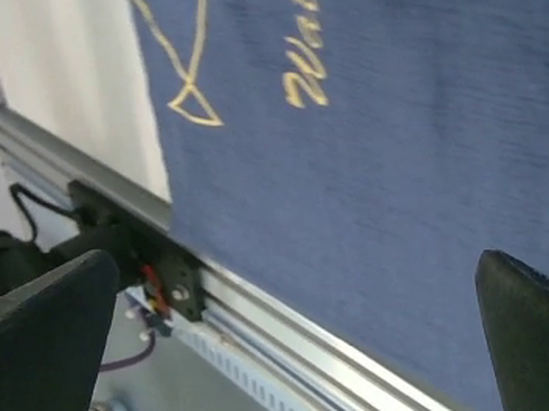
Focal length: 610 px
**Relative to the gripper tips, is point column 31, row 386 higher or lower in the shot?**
lower

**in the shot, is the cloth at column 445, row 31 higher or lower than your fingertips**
higher

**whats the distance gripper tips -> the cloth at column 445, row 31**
12.6 cm

